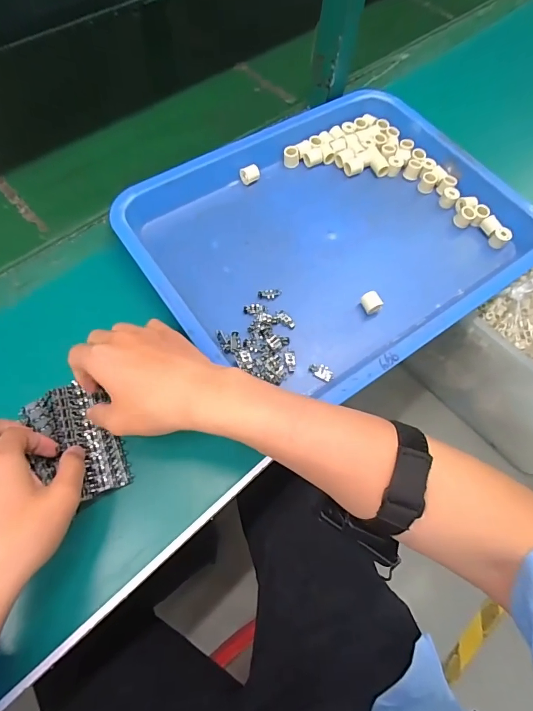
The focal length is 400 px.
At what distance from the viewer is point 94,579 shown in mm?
357

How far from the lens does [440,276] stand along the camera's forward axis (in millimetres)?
490

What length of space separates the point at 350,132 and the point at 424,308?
27.9cm

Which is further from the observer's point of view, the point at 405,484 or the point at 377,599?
the point at 377,599

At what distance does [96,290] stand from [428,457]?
0.41m

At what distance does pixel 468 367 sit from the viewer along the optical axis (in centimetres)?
102.9

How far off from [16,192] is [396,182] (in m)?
0.49

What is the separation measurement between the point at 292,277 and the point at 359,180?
0.627ft

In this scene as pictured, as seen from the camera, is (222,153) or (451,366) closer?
(222,153)

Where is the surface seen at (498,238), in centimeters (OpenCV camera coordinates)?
(28.7, -14.5, 49.9)

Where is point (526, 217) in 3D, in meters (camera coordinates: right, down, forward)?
(0.315, -0.167, 0.488)

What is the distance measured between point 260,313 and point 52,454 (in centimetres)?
24.0

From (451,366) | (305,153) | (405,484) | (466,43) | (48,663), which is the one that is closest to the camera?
(405,484)

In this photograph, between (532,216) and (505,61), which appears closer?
(532,216)

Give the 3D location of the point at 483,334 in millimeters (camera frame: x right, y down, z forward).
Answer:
(490, -48, 908)

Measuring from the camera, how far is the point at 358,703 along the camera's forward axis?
0.42 m

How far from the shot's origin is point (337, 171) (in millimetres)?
544

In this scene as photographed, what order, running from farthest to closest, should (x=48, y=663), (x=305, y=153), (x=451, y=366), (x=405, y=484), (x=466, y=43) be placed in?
1. (x=451, y=366)
2. (x=466, y=43)
3. (x=305, y=153)
4. (x=48, y=663)
5. (x=405, y=484)

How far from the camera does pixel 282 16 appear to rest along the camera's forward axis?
72.6cm

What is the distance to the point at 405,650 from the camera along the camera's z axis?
0.47 m

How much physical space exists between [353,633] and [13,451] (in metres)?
0.41

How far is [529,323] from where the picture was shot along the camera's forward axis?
3.117ft

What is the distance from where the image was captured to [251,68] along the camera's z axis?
2.137 feet
